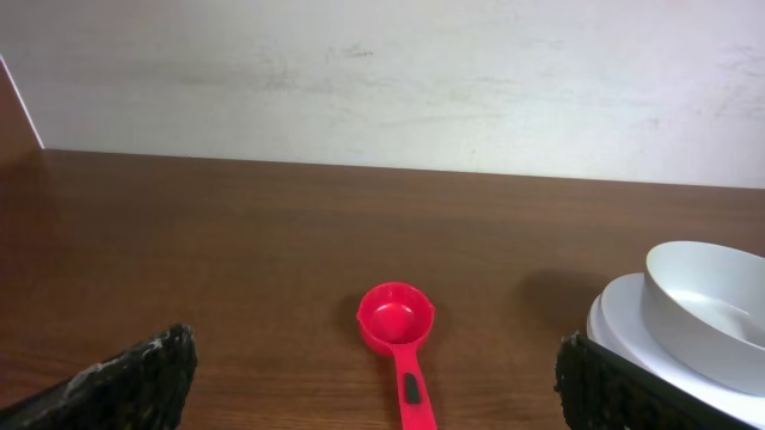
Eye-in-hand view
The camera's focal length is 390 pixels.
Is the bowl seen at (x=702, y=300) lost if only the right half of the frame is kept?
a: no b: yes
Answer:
a
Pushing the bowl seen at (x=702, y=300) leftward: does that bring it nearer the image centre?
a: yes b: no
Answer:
a
